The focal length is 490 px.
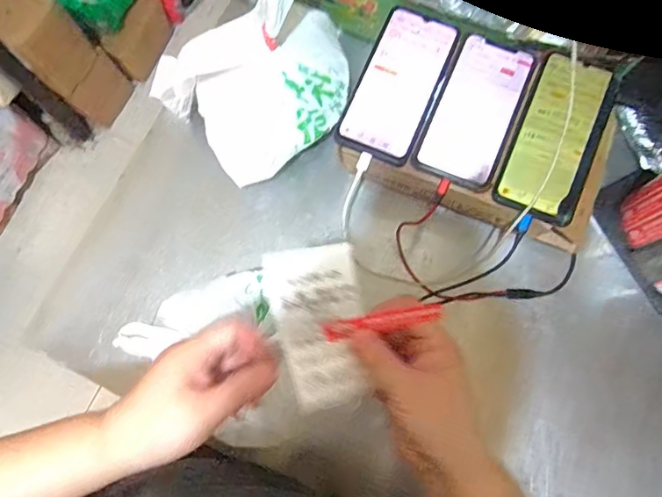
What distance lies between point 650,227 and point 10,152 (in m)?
1.395

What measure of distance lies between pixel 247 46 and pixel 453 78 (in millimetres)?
215

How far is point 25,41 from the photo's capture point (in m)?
1.084

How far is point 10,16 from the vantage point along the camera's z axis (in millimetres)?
1063

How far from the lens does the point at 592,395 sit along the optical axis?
1.697 feet

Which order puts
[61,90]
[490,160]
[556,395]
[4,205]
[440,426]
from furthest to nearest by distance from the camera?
1. [4,205]
2. [61,90]
3. [556,395]
4. [490,160]
5. [440,426]

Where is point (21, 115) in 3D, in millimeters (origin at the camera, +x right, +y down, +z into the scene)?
(-783, -336, 1249)

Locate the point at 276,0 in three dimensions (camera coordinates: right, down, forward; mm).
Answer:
(-51, -232, 462)

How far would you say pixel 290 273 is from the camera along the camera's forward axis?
314 mm

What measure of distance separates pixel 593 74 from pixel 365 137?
0.228 meters

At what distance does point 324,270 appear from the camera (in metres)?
0.308

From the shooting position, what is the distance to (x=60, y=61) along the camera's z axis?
113.2 cm

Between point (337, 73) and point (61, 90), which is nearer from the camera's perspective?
point (337, 73)

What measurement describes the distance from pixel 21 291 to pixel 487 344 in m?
1.375

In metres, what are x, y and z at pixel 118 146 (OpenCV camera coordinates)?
(-0.615, -0.297, 1.432)

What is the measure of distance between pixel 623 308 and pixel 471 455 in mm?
324

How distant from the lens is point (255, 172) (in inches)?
21.08

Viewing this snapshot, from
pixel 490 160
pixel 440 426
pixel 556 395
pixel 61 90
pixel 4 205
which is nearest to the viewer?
pixel 440 426

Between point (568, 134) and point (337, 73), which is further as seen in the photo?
point (337, 73)

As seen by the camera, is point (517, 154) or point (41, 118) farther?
point (41, 118)

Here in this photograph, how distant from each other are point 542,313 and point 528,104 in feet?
0.734

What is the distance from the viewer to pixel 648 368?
20.84 inches

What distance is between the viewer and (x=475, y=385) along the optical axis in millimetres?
525
